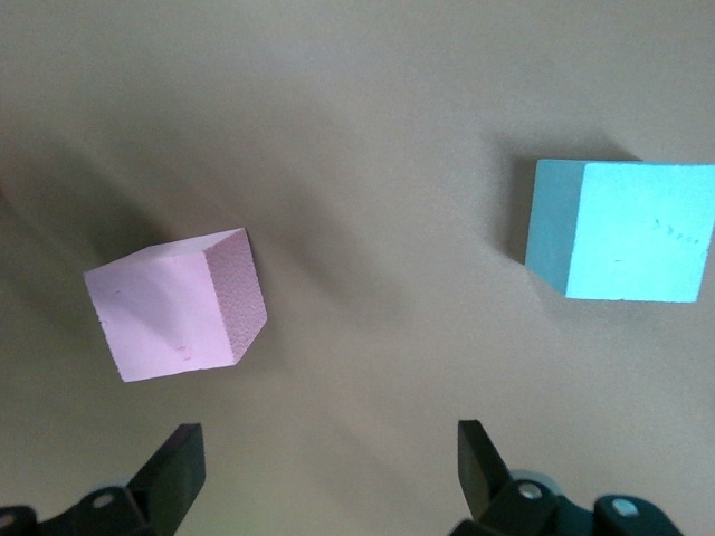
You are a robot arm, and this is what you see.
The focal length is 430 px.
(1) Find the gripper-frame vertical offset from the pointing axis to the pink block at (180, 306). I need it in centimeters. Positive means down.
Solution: -3.8
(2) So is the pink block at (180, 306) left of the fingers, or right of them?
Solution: left
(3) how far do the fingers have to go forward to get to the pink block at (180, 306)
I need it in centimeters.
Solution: 4.3
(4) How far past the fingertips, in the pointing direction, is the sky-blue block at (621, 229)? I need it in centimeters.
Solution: 2.9
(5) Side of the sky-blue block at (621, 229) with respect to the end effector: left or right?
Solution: right
